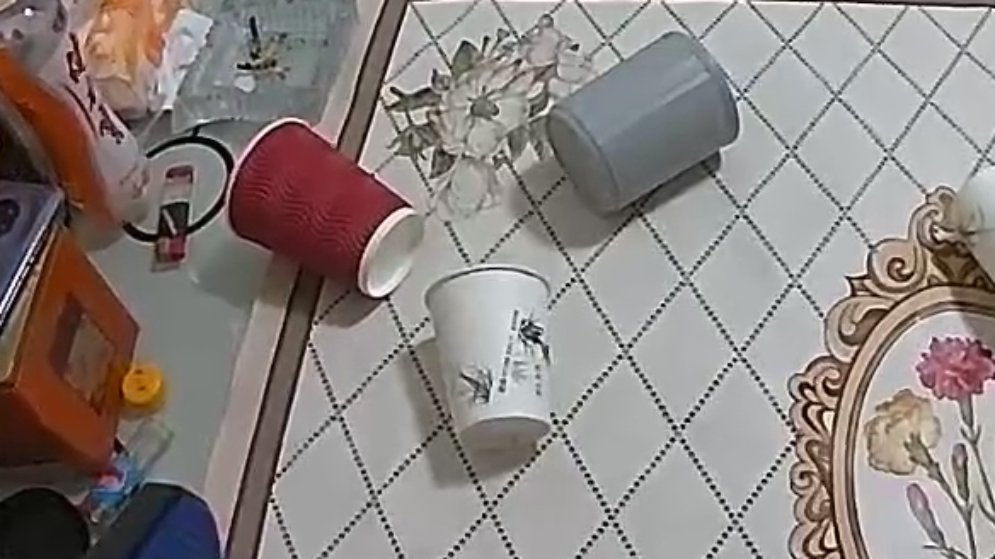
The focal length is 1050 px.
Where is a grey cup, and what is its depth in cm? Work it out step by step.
Location: (653, 115)
Opposite edges: (564, 171), (722, 75)
Span in pixels = sqrt((722 - 564)^2 + (171 - 75)^2) = 185 px
Physical span ≈ 11.7 cm
Depth = focal length * physical span / span in pixels = 1050 * 11.7 / 185 = 66.4 cm
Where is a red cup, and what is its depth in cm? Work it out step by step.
Location: (302, 200)
Opposite edges: (299, 264), (351, 160)
Span in pixels = sqrt((351 - 299)^2 + (264 - 160)^2) = 116 px
Physical span ≈ 7.2 cm
Depth = focal length * physical span / span in pixels = 1050 * 7.2 / 116 = 65.2 cm
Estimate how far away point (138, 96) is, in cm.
74.2
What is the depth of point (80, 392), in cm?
56.0
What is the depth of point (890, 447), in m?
0.573
